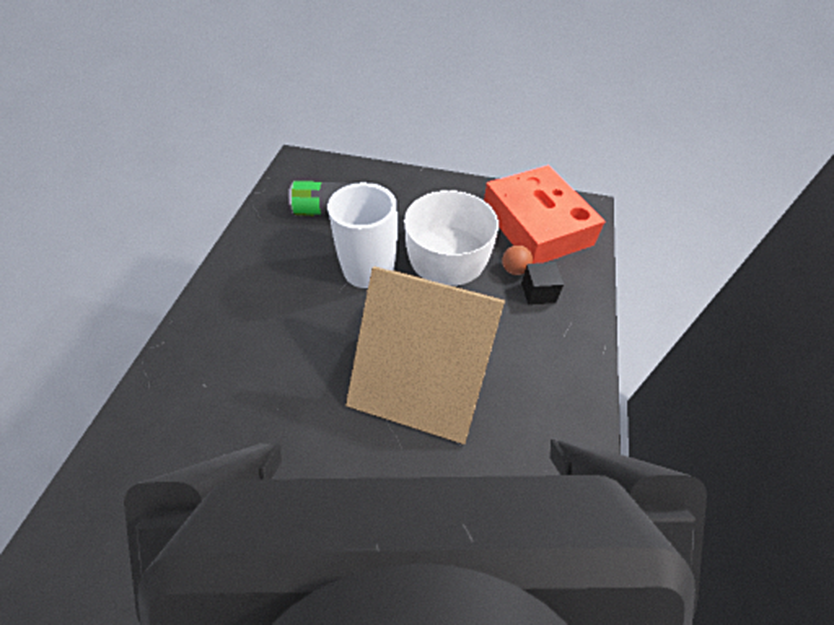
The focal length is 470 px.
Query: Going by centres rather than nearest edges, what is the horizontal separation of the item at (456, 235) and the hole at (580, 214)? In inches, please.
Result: approximately 8 inches
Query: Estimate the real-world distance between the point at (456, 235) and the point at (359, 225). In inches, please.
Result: approximately 6 inches
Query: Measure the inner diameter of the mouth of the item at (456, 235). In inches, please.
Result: approximately 5 inches
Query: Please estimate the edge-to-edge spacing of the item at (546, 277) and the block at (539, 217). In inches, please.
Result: approximately 1 inch
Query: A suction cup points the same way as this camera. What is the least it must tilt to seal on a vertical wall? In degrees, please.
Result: approximately 53 degrees
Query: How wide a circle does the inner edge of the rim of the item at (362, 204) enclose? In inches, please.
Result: approximately 3 inches
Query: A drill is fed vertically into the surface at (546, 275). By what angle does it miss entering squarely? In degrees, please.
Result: approximately 0 degrees
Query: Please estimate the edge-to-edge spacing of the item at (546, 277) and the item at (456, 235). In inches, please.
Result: approximately 2 inches
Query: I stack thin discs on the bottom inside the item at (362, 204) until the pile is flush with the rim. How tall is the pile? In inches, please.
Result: approximately 5 inches
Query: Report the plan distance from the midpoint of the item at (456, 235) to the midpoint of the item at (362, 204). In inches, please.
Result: approximately 5 inches
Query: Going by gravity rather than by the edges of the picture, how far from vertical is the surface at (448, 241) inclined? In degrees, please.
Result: approximately 90 degrees
